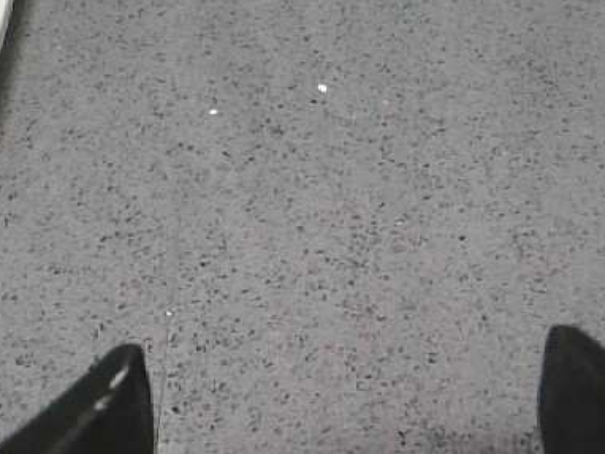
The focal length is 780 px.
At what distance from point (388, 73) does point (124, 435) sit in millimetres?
296

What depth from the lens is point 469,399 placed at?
285 mm

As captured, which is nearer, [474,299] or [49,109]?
[474,299]

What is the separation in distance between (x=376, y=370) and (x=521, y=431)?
55 millimetres

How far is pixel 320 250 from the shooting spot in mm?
323

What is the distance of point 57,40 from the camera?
1.326ft

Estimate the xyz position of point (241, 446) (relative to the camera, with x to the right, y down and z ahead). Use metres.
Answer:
(-0.021, 0.078, 0.284)

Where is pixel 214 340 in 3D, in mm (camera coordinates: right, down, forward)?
(-34, 44, 306)

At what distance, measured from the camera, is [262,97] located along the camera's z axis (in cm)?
37.1

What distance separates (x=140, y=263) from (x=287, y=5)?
163mm

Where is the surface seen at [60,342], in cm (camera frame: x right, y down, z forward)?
(-9.3, 4.4, 31.2)

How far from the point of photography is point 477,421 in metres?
0.28

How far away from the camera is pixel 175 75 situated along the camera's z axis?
0.38 m

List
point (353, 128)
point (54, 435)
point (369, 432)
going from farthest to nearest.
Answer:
1. point (353, 128)
2. point (369, 432)
3. point (54, 435)

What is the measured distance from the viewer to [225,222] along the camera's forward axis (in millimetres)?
335

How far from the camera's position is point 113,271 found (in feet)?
1.07

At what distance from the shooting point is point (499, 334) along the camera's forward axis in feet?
0.97

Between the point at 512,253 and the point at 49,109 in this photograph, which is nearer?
the point at 512,253

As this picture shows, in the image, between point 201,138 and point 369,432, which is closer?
point 369,432

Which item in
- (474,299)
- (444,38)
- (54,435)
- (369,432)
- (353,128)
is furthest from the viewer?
(444,38)

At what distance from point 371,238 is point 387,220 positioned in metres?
0.01

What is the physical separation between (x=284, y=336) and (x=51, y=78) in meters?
0.18

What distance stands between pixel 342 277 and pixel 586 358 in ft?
0.71
